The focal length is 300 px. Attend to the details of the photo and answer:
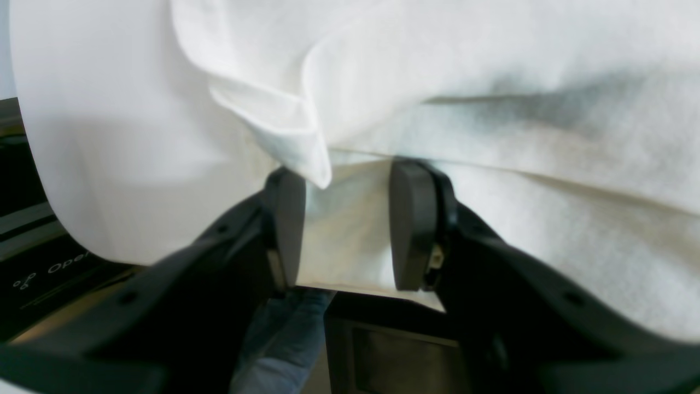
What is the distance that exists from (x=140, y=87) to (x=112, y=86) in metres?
0.020

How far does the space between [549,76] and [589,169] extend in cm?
3.7

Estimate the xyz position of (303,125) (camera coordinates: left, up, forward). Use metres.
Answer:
(0.020, 0.028, 0.111)

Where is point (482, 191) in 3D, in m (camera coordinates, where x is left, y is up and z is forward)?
(-0.050, 0.004, 0.118)

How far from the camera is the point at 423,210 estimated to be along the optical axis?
0.281 ft

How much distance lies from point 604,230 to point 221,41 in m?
0.165

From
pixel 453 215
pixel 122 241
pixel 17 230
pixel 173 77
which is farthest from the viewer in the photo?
pixel 17 230

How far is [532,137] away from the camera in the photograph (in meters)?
0.110

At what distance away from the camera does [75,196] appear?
0.196 m

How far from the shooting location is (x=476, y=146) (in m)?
0.113

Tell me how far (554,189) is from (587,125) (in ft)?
0.082

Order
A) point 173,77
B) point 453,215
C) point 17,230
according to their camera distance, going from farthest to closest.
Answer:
1. point 17,230
2. point 173,77
3. point 453,215

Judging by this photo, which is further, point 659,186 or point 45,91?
point 45,91

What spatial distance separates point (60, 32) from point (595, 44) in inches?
9.66

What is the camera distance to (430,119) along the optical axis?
0.368ft

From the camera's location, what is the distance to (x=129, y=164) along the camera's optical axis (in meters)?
0.168

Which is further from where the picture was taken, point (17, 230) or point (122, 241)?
point (17, 230)

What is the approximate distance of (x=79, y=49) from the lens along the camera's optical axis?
0.502 ft

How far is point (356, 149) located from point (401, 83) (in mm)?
30

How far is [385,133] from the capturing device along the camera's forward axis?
0.378 feet

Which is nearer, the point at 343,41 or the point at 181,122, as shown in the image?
the point at 343,41

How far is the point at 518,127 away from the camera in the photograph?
0.361 feet

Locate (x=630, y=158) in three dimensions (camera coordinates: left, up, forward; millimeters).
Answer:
(-96, 15, 103)
